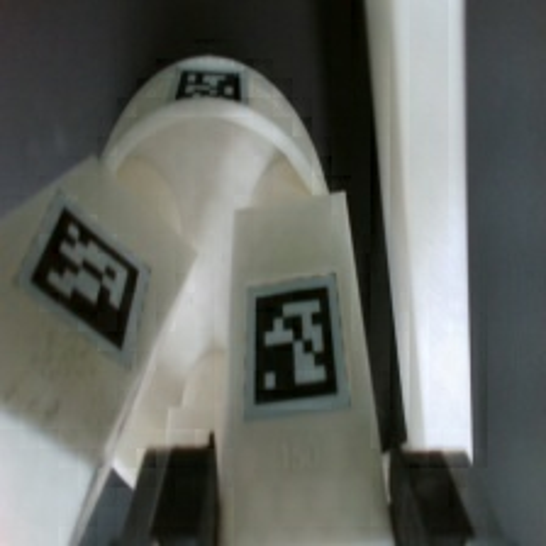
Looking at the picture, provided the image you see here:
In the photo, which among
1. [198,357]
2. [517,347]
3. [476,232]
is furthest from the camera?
[517,347]

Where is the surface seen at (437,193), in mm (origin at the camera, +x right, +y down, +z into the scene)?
(56, -15, 134)

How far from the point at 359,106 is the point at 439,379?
7.1cm

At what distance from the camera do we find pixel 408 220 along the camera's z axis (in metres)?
0.14

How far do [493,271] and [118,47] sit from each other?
17.2 centimetres

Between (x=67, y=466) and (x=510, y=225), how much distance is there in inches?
7.16

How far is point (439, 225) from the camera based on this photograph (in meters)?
0.14

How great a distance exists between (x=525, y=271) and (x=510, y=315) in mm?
14

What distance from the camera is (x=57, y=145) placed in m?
0.15

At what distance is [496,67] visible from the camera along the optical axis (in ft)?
0.51

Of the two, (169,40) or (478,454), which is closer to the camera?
(169,40)

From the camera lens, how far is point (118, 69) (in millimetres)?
144

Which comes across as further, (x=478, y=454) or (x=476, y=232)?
(x=478, y=454)

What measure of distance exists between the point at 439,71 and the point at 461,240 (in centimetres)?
3.8

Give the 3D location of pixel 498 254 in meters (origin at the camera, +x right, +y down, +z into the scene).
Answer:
(0.103, -0.004, 0.181)

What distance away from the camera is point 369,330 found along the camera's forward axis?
0.622 feet

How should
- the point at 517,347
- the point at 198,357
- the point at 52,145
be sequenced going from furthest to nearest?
the point at 517,347 → the point at 52,145 → the point at 198,357

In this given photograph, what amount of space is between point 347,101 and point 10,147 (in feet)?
0.43

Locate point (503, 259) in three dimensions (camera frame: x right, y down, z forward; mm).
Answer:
(106, -2, 181)

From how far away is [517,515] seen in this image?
0.24 meters

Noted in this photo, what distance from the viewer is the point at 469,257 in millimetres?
180

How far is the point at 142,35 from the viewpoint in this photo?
0.14m

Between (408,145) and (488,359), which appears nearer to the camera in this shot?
(408,145)
